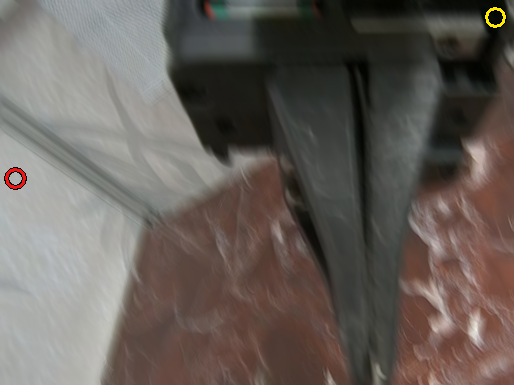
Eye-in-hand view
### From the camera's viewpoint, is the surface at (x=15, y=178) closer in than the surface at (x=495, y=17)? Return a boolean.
False

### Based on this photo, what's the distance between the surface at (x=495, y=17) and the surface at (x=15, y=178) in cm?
About 77.1 cm.

